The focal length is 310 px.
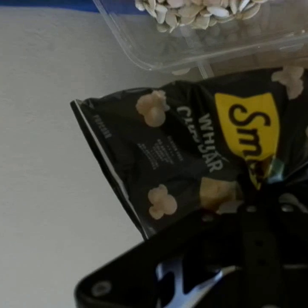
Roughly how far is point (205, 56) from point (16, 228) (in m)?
0.538

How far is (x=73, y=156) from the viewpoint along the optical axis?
0.768 m

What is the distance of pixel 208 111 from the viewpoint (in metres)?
0.145

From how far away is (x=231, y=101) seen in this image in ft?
0.463

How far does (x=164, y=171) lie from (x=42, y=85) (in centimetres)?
62.7

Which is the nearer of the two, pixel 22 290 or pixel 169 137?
pixel 169 137

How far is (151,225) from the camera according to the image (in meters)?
0.151

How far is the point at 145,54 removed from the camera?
32.1 centimetres

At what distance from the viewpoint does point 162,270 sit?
0.317 ft

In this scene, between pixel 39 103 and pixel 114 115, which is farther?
pixel 39 103

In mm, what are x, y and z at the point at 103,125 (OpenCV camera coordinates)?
(-24, -14, 154)

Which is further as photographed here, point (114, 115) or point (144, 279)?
point (114, 115)

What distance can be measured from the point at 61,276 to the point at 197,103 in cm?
69.8

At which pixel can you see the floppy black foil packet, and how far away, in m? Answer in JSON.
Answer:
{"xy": [194, 146], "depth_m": 0.148}

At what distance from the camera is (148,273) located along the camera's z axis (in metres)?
0.093

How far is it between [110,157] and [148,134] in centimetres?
2.1

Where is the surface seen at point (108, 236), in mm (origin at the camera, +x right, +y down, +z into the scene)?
(-117, 218, 849)

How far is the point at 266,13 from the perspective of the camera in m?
0.263
